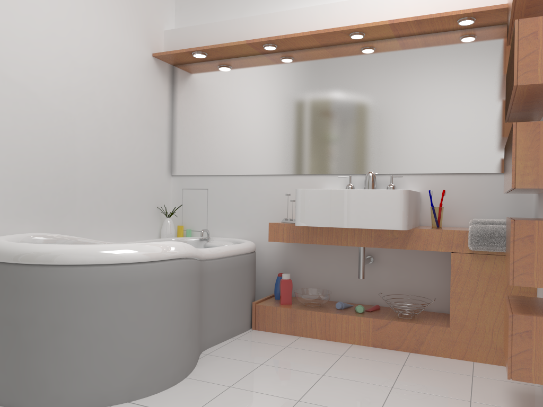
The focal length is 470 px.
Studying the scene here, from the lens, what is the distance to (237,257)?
9.63 ft

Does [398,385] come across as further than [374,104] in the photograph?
No

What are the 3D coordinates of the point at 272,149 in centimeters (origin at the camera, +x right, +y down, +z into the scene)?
(1, -40, 342)

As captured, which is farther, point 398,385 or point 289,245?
point 289,245

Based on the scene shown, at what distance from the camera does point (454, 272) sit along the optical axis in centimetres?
258

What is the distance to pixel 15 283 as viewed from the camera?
1871 millimetres

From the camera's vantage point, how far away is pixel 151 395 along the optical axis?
6.65 feet

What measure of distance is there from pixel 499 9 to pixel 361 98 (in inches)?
37.0

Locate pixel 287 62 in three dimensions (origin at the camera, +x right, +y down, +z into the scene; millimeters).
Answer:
(116, -1011, 3377)

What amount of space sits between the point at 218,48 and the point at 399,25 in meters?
1.25

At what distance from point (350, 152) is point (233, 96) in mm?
1019

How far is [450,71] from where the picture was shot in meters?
2.92

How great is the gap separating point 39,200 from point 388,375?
2118mm

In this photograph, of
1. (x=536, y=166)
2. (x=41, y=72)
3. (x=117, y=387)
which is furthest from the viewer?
(x=41, y=72)

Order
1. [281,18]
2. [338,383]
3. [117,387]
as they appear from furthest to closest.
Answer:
[281,18] → [338,383] → [117,387]

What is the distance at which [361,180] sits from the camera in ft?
10.4

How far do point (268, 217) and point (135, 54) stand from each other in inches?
59.5

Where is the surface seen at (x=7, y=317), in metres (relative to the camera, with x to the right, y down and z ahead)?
(-1.06, 0.46, 1.88)

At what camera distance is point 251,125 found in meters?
3.49

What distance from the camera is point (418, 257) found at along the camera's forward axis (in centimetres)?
301

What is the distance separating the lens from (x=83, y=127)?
2960 mm

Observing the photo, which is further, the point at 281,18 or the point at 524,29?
the point at 281,18

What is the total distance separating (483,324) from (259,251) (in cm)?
158
